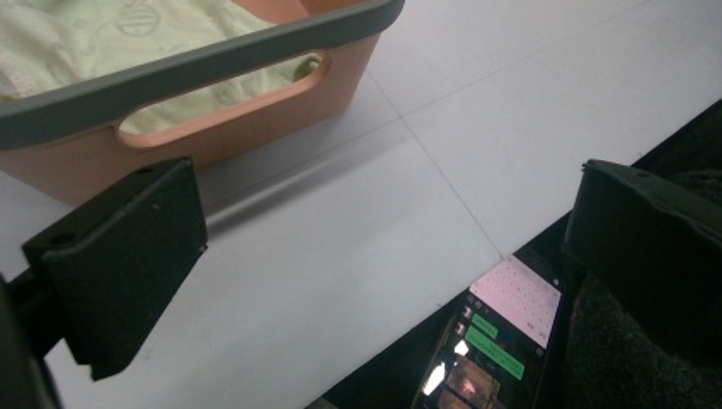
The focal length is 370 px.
[INFO] true distance the cloth at (128,38) to the phone at (496,341): 27.7 cm
[INFO] distance the surface at (494,29) to the surface at (477,77): 5.4 cm
[INFO] the phone at (496,341) depth estimate: 24.8 cm
[INFO] the surface at (477,77) z-depth: 25.9 cm
[INFO] the surface at (114,392) range from camera: 14.9 cm
[INFO] depth reading for the cloth at (128,38): 17.8 cm
[INFO] distance from camera to the surface at (128,328): 6.3 cm
[INFO] 3D distance between the surface at (440,380) and the surface at (128,328): 20.4 cm
